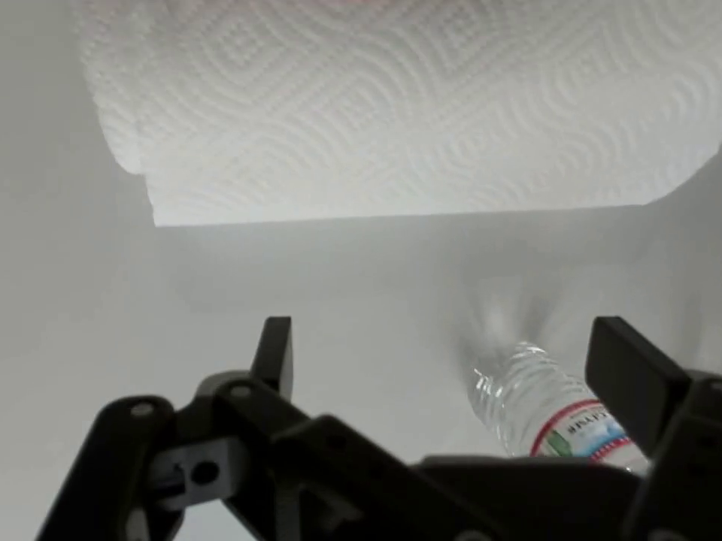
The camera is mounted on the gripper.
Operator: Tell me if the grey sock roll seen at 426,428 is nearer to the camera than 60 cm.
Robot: No grey sock roll visible
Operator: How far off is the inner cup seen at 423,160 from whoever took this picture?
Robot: Inner cup not visible
